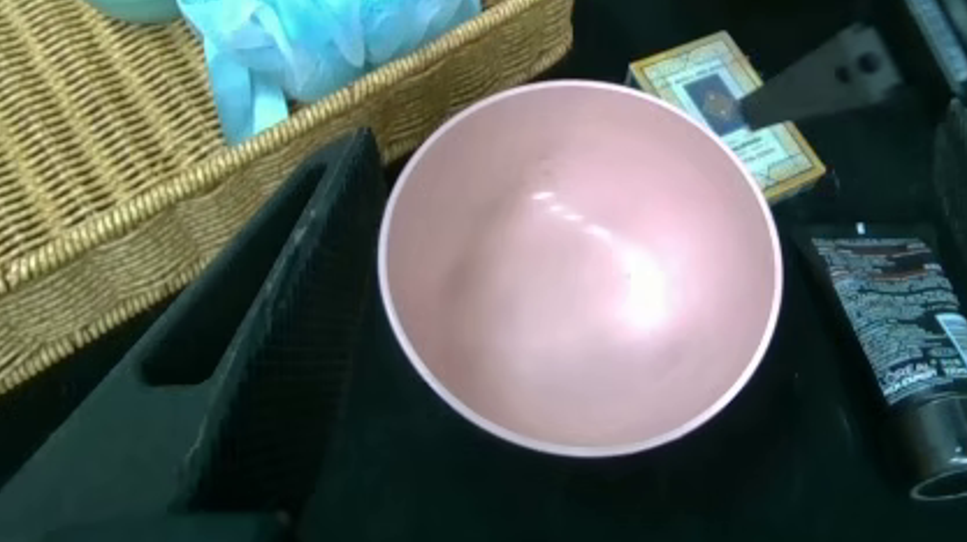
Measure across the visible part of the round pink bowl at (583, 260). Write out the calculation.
True size ≈ 14.6 cm
Edge pixels: (441, 130), (719, 408)
Apparent size = √((719 − 441)² + (408 − 130)²) = 393 px
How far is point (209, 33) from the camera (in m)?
0.290
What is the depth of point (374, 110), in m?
0.317
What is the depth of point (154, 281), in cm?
30.0
